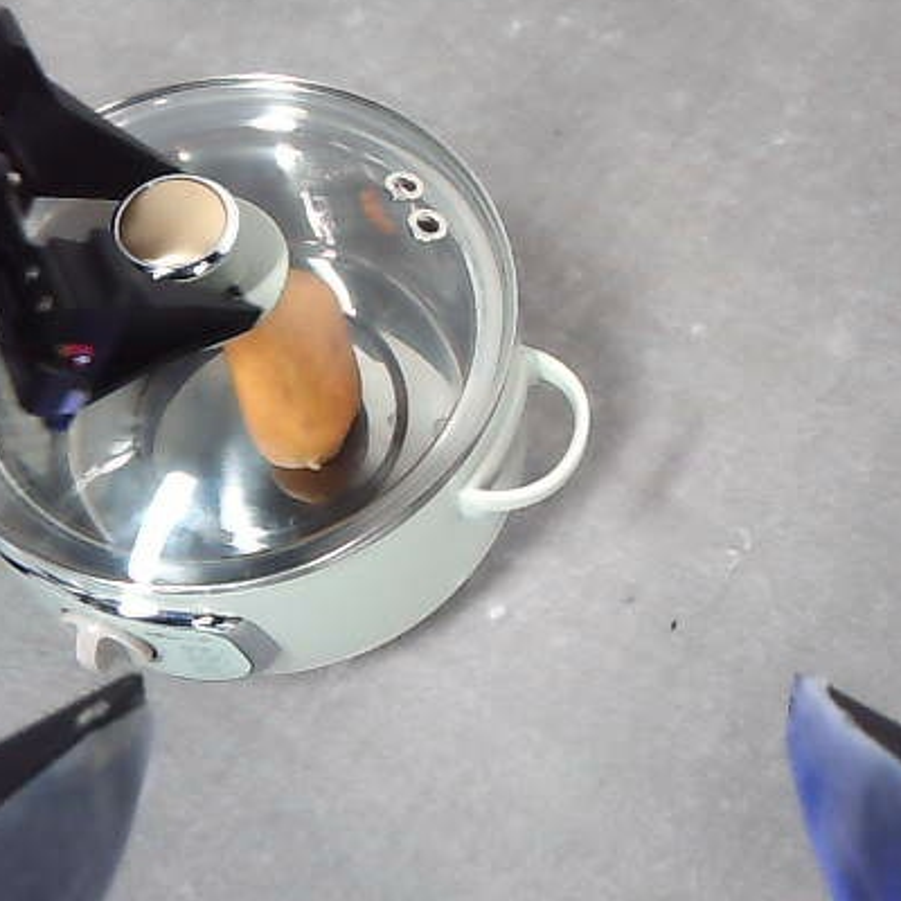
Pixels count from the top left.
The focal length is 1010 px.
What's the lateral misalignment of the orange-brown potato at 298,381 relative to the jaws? left: 7.3 centimeters
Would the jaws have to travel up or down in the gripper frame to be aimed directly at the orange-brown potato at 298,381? down
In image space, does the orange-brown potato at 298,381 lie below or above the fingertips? above
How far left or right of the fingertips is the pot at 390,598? left: 3.3 centimeters
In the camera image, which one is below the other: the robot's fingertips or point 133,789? point 133,789
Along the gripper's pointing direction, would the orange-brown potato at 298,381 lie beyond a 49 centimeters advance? nope
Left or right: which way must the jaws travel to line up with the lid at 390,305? left
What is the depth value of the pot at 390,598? 42.1 centimeters
